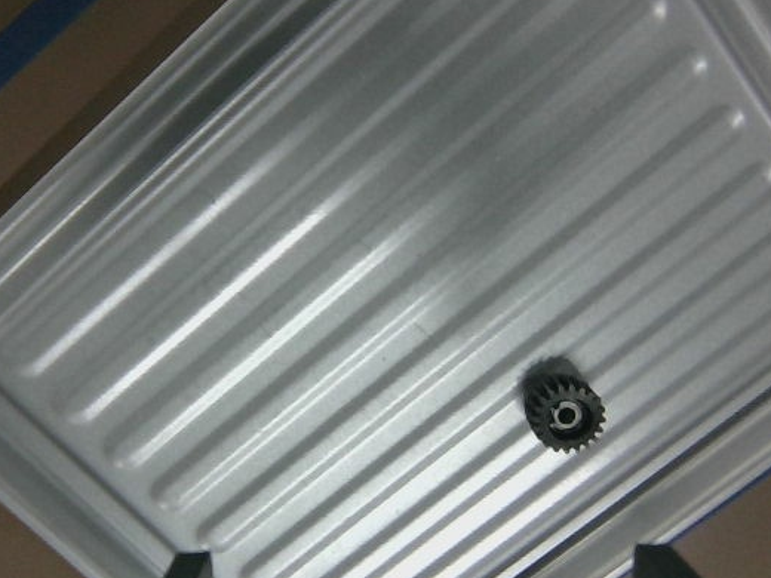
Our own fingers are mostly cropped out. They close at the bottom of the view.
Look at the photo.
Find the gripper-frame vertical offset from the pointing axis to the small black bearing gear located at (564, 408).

Up by 0.028 metres.

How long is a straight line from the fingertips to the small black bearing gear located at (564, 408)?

Roughly 0.069 metres.

